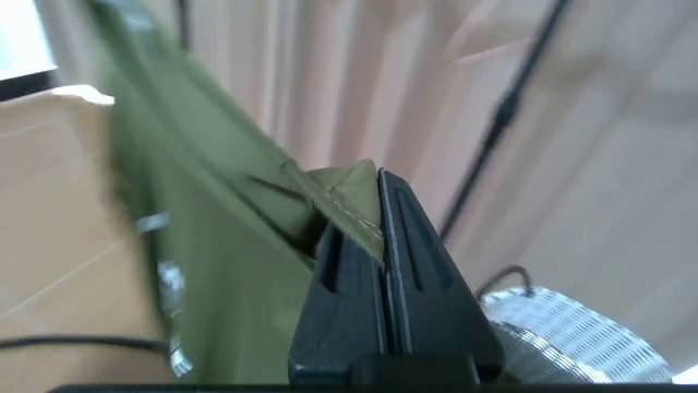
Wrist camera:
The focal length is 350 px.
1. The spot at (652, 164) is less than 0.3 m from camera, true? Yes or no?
No
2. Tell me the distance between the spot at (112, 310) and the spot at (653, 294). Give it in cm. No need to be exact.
157 cm
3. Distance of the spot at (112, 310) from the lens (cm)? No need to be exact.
103 cm
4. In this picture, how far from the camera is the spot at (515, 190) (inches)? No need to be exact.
39 in
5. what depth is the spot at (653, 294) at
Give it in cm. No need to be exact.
102 cm
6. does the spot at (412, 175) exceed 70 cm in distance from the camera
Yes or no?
Yes
